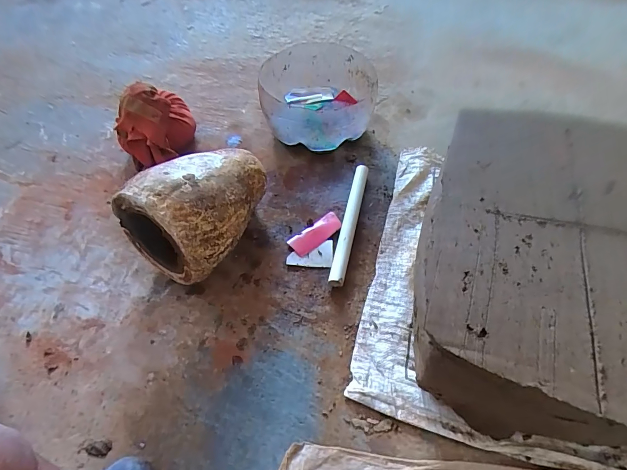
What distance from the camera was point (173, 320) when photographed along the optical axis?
0.575m

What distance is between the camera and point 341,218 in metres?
0.684

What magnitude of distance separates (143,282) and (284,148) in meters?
0.384

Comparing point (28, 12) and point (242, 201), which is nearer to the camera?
point (242, 201)

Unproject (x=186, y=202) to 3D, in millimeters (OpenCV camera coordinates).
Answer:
(-175, -45, 494)

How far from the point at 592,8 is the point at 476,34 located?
0.398 meters

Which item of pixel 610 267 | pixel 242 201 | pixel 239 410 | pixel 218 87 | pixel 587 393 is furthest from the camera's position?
pixel 218 87

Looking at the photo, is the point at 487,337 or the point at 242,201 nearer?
the point at 487,337

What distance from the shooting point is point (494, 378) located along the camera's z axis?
371 mm

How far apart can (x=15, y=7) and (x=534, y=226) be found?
4.908ft

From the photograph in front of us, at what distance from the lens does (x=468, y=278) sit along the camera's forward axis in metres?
0.416

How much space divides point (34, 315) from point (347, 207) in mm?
557

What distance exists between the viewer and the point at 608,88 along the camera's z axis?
875 millimetres

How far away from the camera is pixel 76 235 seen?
66.3cm

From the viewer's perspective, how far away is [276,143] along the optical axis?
2.529 ft

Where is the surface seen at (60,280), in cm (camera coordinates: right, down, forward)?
(-43.4, 7.9, 61.3)

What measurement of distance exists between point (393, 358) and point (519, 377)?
19.8cm

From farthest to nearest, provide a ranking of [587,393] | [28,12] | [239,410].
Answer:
[28,12], [239,410], [587,393]

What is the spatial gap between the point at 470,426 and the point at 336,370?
0.632ft

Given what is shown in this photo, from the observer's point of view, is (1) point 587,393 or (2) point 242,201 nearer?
(1) point 587,393

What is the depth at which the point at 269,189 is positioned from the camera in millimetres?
714

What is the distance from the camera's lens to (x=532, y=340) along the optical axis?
0.375m

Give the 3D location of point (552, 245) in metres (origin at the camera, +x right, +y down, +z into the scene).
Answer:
(0.287, 0.013, 0.429)
